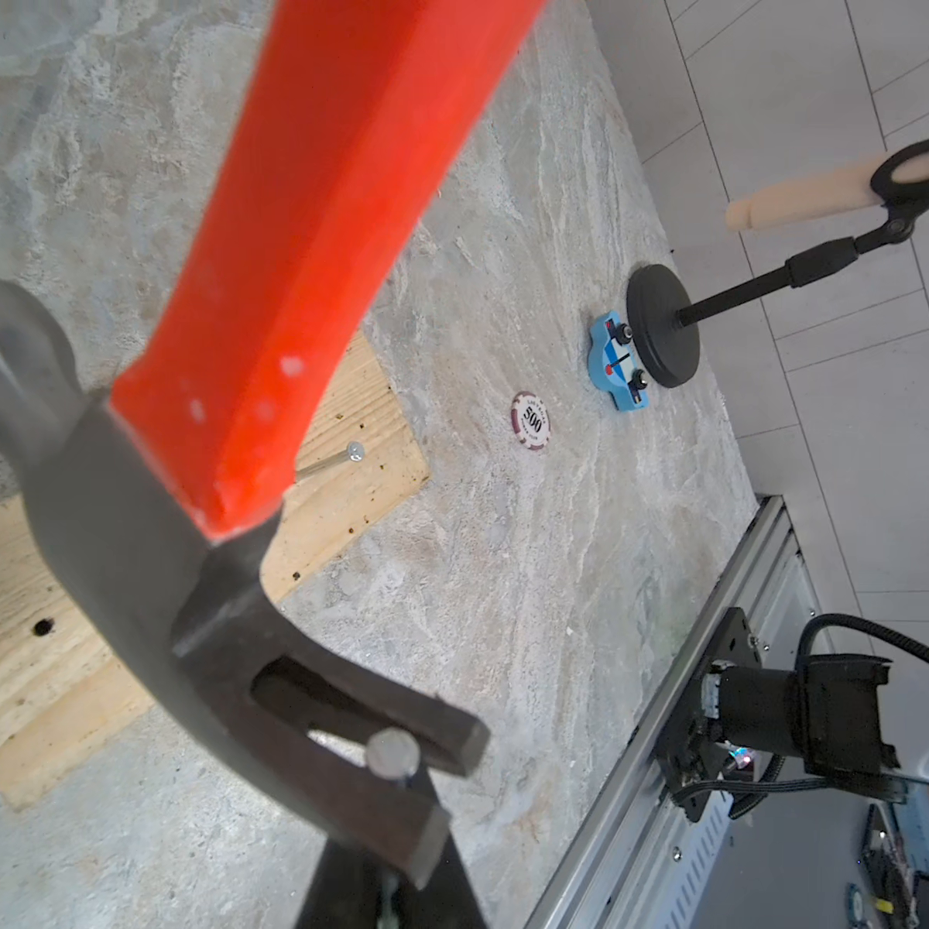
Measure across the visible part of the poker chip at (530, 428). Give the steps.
Real size ~ 4.0 cm
Opposite edges: (523, 391), (535, 450)
Size in pixels = sqrt((535 - 523)**2 + (450 - 391)**2) = 60 px
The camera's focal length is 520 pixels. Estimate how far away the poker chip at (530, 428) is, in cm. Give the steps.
Distance = focal length * real size / size in pixels = 520 * 4.0 / 60 = 34.7 cm
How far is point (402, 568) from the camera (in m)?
0.289
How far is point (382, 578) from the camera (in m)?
0.281
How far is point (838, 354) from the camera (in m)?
0.547
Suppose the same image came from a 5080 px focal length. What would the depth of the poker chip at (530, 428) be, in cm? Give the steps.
Distance = focal length * real size / size in pixels = 5080 * 4.0 / 60 = 338.7 cm
